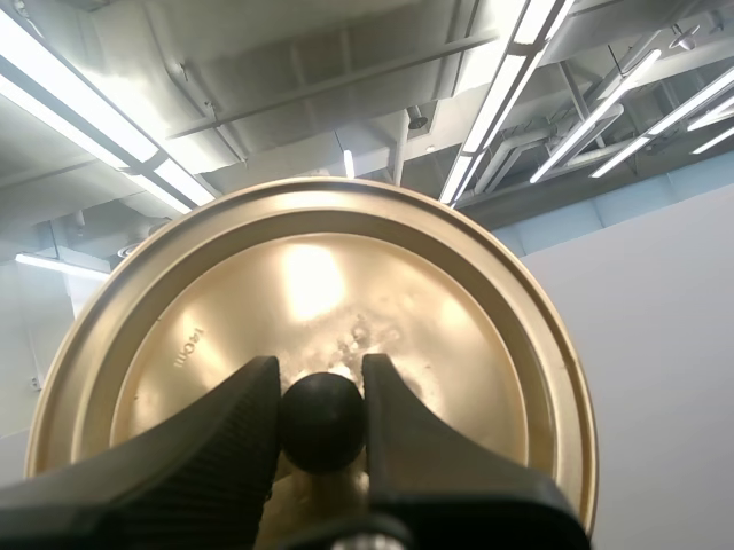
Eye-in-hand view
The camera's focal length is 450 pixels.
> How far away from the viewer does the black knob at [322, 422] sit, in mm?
117 mm
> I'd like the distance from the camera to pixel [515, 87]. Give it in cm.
244.2 cm
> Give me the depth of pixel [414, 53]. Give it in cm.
213.5 cm
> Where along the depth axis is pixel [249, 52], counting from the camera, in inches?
72.6 in
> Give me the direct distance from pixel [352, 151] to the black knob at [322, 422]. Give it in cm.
351.1 cm
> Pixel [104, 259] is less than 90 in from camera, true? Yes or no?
no
